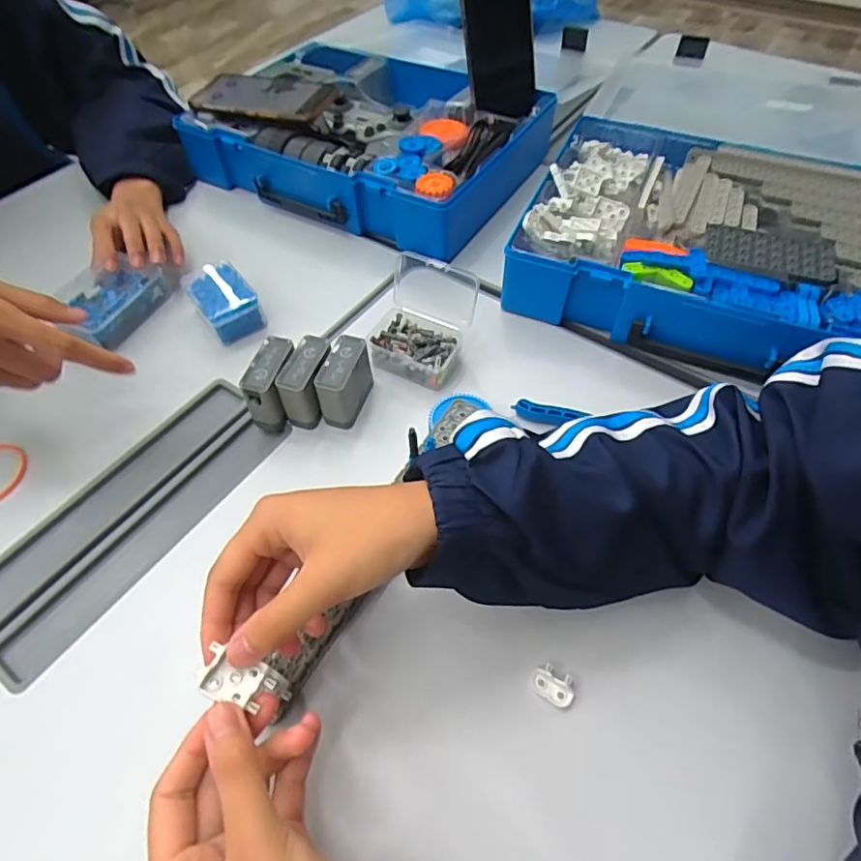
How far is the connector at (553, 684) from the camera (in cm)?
32.7
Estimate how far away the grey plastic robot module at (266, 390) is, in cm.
43.8
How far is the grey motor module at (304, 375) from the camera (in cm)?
43.8
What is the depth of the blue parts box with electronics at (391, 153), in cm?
64.6
